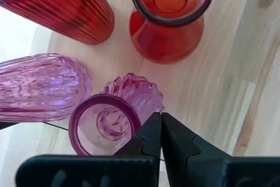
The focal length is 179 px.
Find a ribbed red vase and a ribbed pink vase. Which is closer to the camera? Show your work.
Ribbed red vase: pixel (52, 11), depth ≈ 10.4 cm
Ribbed pink vase: pixel (25, 88), depth ≈ 12.6 cm
Compare the depths: 10.4 < 12.6
Answer: ribbed red vase
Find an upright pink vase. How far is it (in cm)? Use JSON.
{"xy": [105, 124], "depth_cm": 12.7}
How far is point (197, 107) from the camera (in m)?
0.195
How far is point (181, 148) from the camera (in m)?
0.064
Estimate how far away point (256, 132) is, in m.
0.236
